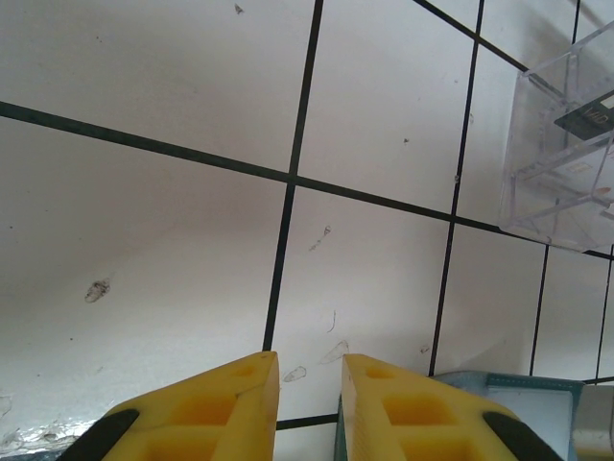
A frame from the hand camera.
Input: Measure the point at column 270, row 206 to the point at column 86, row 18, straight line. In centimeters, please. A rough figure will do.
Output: roughly 8 cm
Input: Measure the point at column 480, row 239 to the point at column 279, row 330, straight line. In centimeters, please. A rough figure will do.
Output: roughly 13 cm
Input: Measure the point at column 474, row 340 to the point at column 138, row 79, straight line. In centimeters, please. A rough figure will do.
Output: roughly 21 cm
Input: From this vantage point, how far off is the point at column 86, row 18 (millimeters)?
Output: Maybe 114 mm.
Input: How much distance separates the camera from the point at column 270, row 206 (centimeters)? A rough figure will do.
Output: Around 15 cm.
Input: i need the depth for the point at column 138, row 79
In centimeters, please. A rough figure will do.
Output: About 12 cm from the camera.
